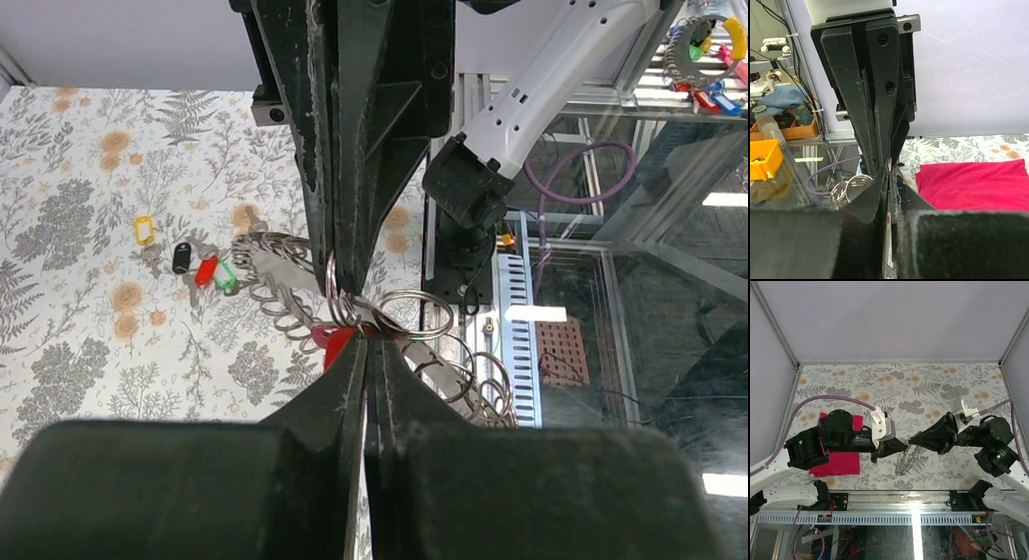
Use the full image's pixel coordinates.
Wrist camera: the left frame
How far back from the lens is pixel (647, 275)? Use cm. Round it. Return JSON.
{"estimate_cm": 56}
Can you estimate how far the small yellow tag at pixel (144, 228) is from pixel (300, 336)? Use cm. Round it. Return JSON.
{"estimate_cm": 27}
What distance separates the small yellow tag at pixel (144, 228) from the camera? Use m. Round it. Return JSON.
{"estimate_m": 0.61}
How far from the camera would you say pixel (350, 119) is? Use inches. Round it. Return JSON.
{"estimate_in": 5}
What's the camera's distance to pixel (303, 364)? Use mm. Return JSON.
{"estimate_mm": 519}
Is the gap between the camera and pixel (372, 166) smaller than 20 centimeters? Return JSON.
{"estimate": true}
